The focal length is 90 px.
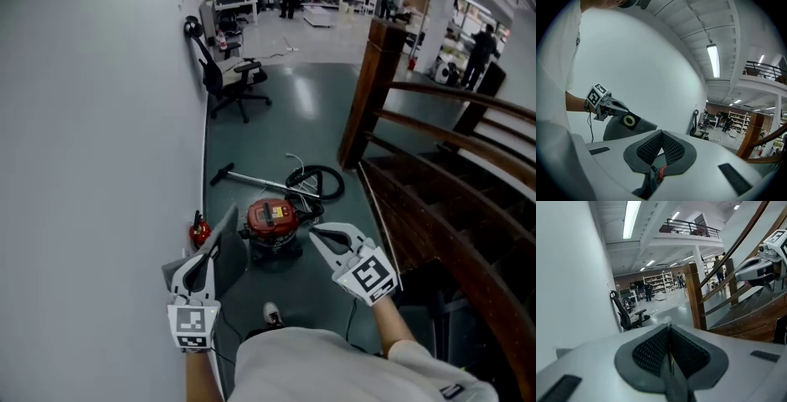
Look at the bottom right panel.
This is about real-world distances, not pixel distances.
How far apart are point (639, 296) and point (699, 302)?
4700 mm

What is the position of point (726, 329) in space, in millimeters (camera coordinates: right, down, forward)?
(880, 435, 1115)

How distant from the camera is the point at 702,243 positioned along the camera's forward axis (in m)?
3.619

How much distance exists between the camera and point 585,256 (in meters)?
0.640

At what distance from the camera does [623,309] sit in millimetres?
1715

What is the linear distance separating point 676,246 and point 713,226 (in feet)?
11.919

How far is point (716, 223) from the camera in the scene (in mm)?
4026

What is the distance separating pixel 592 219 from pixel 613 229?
109.9 cm

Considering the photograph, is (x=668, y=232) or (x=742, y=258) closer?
(x=742, y=258)

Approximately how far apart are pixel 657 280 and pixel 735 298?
5206 millimetres

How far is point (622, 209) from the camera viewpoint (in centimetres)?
105.1

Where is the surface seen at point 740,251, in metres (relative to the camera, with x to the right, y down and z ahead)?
(1.811, -1.053, 1.456)

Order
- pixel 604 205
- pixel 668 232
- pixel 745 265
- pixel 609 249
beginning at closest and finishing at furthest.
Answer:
pixel 745 265 < pixel 604 205 < pixel 609 249 < pixel 668 232

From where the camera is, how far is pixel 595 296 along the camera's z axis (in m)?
0.815

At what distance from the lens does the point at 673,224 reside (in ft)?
10.579

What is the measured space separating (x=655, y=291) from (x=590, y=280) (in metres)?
5.060

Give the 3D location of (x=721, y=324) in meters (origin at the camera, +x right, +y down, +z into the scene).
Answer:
(0.875, 0.378, 1.225)

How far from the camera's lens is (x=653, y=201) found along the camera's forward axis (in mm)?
1034

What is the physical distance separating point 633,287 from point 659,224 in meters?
4.287

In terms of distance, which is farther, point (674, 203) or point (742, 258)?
point (742, 258)

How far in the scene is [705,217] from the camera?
12.074ft

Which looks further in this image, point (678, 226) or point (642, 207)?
point (678, 226)

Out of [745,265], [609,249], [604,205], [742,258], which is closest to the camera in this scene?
[745,265]
